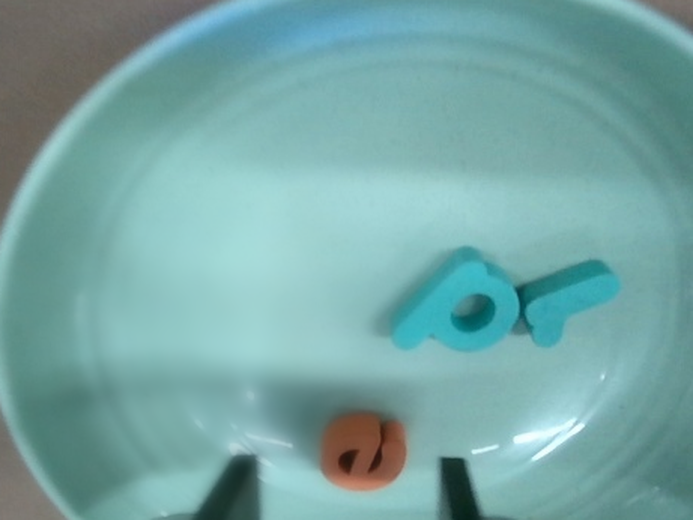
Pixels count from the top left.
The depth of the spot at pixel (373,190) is 5.5 inches.
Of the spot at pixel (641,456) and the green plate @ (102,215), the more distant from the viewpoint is the spot at pixel (641,456).
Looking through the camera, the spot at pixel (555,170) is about 5.4 inches away.
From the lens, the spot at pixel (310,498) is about 7.3 inches away.
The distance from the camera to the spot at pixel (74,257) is 5.4 inches.
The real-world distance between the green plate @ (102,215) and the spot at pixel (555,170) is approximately 4.1 inches.
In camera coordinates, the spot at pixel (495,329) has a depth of 5.8 inches.
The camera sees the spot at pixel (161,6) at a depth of 5.0 inches.
